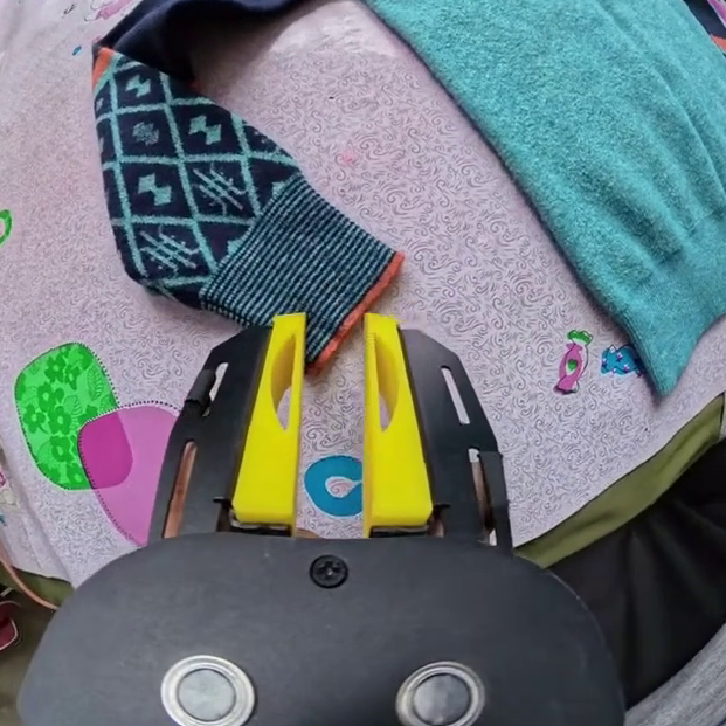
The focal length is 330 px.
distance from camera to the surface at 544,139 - 17.0 cm.
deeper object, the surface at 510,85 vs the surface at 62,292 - The surface at 62,292.
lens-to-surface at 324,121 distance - 17.6 cm.
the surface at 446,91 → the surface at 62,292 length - 33.5 cm.
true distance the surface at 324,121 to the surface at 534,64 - 16.4 cm.
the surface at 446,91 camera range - 17.1 cm.
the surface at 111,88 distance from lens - 14.9 cm.
